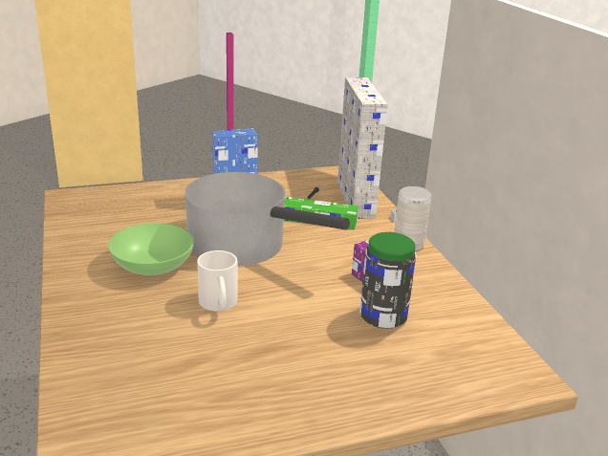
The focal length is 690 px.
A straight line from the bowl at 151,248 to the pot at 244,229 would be 0.7 feet long.
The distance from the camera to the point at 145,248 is 4.5 feet.
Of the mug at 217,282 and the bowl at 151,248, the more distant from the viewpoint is the bowl.
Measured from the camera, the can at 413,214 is 4.5 feet away.
